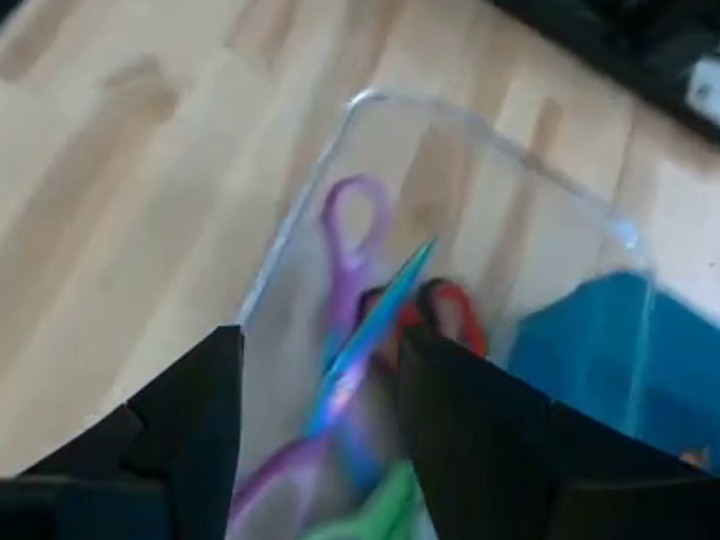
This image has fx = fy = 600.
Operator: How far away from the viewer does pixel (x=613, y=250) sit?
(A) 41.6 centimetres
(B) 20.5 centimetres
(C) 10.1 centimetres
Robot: (A) 41.6 centimetres
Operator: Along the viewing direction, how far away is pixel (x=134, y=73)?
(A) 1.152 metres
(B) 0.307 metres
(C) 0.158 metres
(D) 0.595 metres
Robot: (B) 0.307 metres
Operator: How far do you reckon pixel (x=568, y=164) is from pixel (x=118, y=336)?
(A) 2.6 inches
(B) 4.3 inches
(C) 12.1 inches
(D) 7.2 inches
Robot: (C) 12.1 inches
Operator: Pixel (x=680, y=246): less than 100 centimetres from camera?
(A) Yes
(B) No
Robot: (A) Yes
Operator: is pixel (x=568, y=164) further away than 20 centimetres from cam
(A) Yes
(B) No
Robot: (A) Yes
